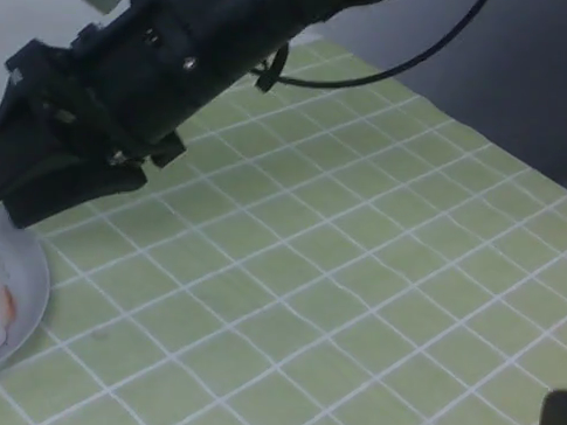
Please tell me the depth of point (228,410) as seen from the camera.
around 22.7 inches
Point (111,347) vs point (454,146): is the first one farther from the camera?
no
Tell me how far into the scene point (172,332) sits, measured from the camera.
around 24.3 inches
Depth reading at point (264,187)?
around 30.5 inches
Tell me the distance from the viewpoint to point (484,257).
around 30.7 inches
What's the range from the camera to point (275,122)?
around 33.7 inches
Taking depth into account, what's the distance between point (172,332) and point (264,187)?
around 7.4 inches
